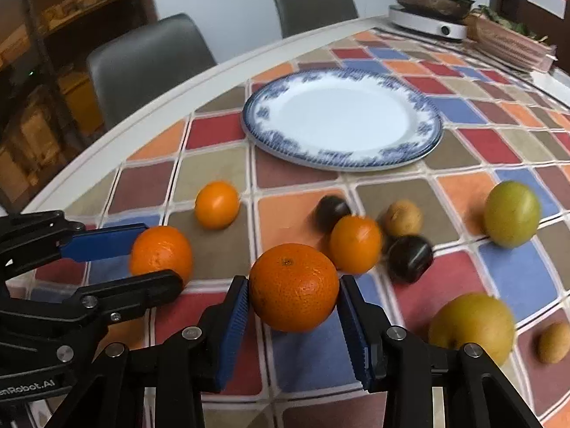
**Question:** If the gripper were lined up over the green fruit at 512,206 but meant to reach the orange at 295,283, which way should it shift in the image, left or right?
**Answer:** left

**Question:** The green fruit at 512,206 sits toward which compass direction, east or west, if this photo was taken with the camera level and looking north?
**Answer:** east

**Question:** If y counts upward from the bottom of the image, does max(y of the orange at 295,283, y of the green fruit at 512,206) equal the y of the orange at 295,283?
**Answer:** no

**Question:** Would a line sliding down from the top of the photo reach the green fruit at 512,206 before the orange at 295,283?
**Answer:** yes

